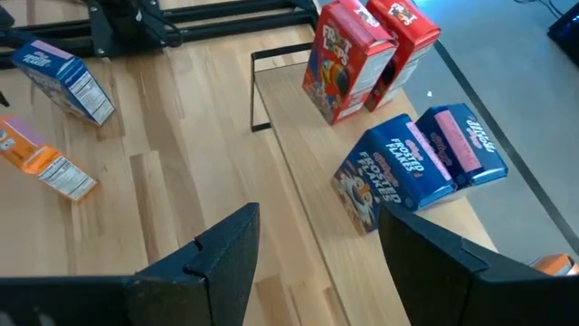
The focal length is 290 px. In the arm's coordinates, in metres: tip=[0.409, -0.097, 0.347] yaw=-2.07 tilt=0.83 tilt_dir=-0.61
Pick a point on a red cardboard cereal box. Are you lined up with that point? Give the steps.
Red cardboard cereal box: pixel (399, 16)
Going straight down, the gripper lands at: (272, 285)
Gap right in the picture ≈ 0.102 m
Gap up in the picture ≈ 0.229 m
Picture right, in the arm's axes = (cos(yaw), sin(yaw)) = (cos(-2.07), sin(-2.07)) = (-0.479, -0.878)
Picture up, in the arm's axes = (-sin(yaw), cos(yaw)) = (0.878, -0.479)
Move = gap right × picture right + gap up × picture up = 0.102 × (-0.479, -0.878) + 0.229 × (0.878, -0.479) = (0.152, -0.199) m
Target = tip + move = (0.409, -0.097) + (0.152, -0.199) = (0.561, -0.296) m
Length of the move = √(0.152² + (-0.199)²) = 0.250 m
Lined up (within 0.02 m)? 0.250 ≥ 0.02, so no
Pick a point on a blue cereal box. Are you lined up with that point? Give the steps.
Blue cereal box: pixel (393, 171)
Going straight down, the gripper lands at: (272, 285)
Gap right in the picture ≈ 0.076 m
Gap up in the picture ≈ 0.064 m
Picture right, in the arm's axes = (cos(yaw), sin(yaw)) = (cos(-2.07), sin(-2.07)) = (-0.479, -0.878)
Picture up, in the arm's axes = (-sin(yaw), cos(yaw)) = (0.878, -0.479)
Move = gap right × picture right + gap up × picture up = 0.076 × (-0.479, -0.878) + 0.064 × (0.878, -0.479) = (0.020, -0.097) m
Target = tip + move = (0.409, -0.097) + (0.020, -0.097) = (0.429, -0.194) m
Length of the move = √(0.020² + (-0.097)²) = 0.099 m
Lined up (within 0.02 m)? 0.099 ≥ 0.02, so no
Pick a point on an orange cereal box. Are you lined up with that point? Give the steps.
Orange cereal box: pixel (24, 149)
Going straight down, the gripper lands at: (272, 285)
Gap right in the picture ≈ -0.291 m
Gap up in the picture ≈ 0.126 m
Picture right, in the arm's axes = (cos(yaw), sin(yaw)) = (cos(-2.07), sin(-2.07)) = (-0.479, -0.878)
Picture up, in the arm's axes = (-sin(yaw), cos(yaw)) = (0.878, -0.479)
Move = gap right × picture right + gap up × picture up = -0.291 × (-0.479, -0.878) + 0.126 × (0.878, -0.479) = (0.250, 0.195) m
Target = tip + move = (0.409, -0.097) + (0.250, 0.195) = (0.659, 0.098) m
Length of the move = √(0.250² + 0.195²) = 0.317 m
Lined up (within 0.02 m)? 0.317 ≥ 0.02, so no
